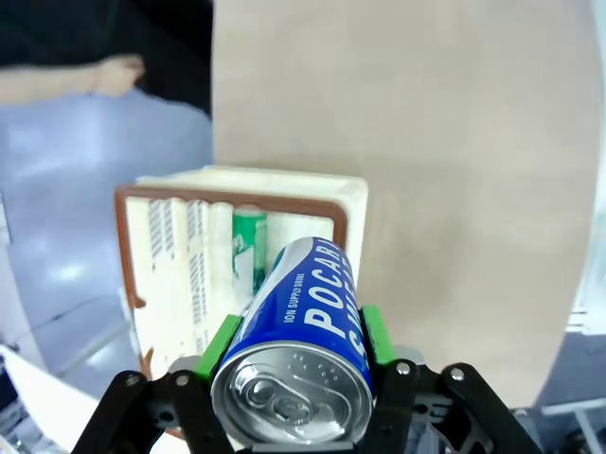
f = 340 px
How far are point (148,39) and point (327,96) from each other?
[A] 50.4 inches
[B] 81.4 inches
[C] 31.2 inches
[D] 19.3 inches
[D] 19.3 inches
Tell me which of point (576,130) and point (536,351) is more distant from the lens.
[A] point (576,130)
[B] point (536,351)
[B] point (536,351)
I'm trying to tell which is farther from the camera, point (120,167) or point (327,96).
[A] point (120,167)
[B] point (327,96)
[A] point (120,167)
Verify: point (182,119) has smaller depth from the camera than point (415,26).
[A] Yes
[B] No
[B] No
